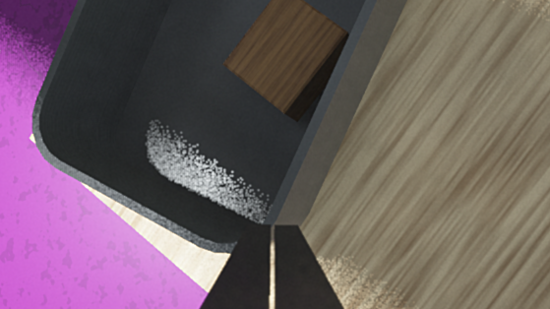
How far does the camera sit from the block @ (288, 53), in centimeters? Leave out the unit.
19.1

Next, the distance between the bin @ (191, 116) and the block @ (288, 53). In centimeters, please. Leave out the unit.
6.1

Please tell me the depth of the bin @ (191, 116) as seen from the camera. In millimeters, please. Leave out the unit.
228

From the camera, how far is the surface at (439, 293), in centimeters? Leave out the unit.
19.8

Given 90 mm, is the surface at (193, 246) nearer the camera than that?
no

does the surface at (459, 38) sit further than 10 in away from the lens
no

